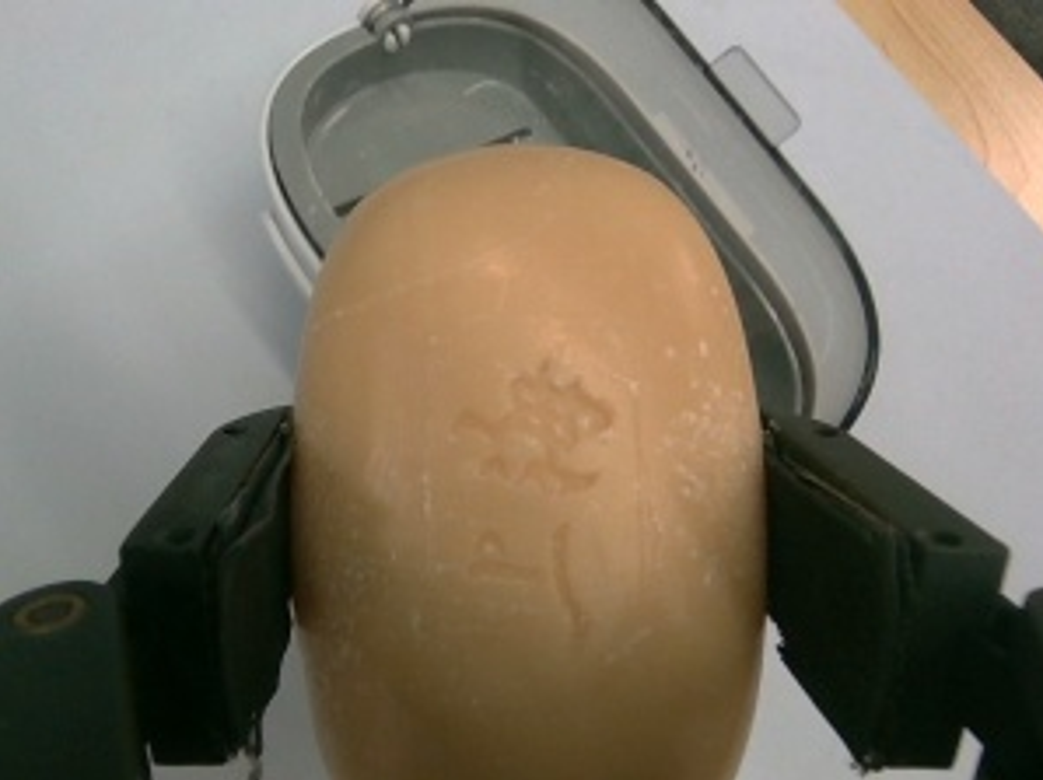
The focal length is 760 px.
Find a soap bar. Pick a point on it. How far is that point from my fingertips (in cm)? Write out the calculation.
Where the fingertips would meet: at (517, 463), depth ≈ 11.2 cm
Soap bar: at (526, 438), depth ≈ 7.2 cm
Ahead = object depth − fingertip depth = 7.2 − 11.2 = -4.0 cm
Right of the fingertips ≈ -0.2 cm
Down from the fingertips ≈ -0.5 cm
Distance = √(ahead² + right² + down²) = √((-4.0)² + (-0.2)² + (-0.5)²) = 4.0 cm
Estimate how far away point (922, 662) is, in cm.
6.7
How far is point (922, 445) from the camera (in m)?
0.199
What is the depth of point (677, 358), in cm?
7.6
